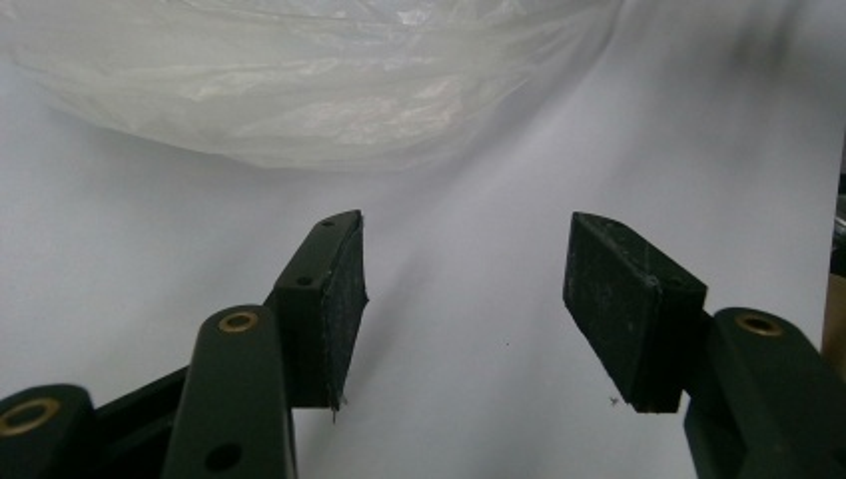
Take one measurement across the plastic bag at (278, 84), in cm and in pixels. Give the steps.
Real span ≈ 20.9 cm
Opposite edges: (40, 84), (547, 84)
Span in pixels = 547 - 40 = 507 px
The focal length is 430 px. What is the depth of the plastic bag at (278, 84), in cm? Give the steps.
Distance from the camera = focal length × real span / span in pixels = 430 × 20.9 / 507 = 17.7 cm
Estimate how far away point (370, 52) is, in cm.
19.6
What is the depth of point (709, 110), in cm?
23.4
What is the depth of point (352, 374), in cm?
14.2
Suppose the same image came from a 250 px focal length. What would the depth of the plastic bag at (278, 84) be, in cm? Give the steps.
Distance from the camera = focal length × real span / span in pixels = 250 × 20.9 / 507 = 10.3 cm
